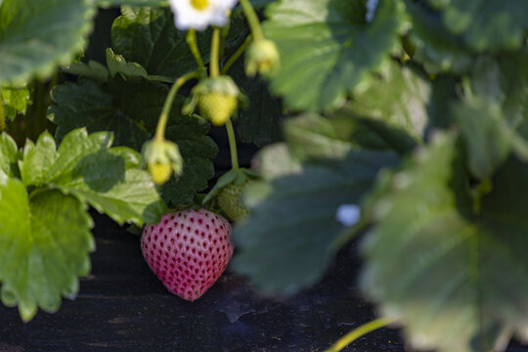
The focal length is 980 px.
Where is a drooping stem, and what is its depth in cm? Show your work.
Pixel: (169, 104)
Edge pixels: (154, 137), (187, 73)
Size in the image = sqrt((187 - 154)^2 + (137 - 73)^2) = 72 px
Real size: about 2.4 cm
Depth = focal length * real size / size in the image = 980 * 2.4 / 72 = 32.7 cm
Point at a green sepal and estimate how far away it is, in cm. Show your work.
Pixel: (231, 180)
Edge pixels: (201, 202), (252, 171)
Size in the image = sqrt((252 - 201)^2 + (202 - 171)^2) = 60 px
Real size: about 2.3 cm
Depth = focal length * real size / size in the image = 980 * 2.3 / 60 = 37.6 cm
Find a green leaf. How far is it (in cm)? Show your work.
Pixel: (138, 124)
Edge pixels: (60, 85), (212, 165)
Size in the image = sqrt((212 - 60)^2 + (165 - 85)^2) = 172 px
Real size: about 7.1 cm
Depth = focal length * real size / size in the image = 980 * 7.1 / 172 = 40.5 cm
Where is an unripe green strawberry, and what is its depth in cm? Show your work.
Pixel: (215, 99)
Edge pixels: (183, 109), (240, 92)
Size in the image = sqrt((240 - 183)^2 + (109 - 92)^2) = 59 px
Real size: about 2.0 cm
Depth = focal length * real size / size in the image = 980 * 2.0 / 59 = 33.2 cm
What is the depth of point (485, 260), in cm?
30.2
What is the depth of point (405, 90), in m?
0.33
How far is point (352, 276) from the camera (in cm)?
42.0
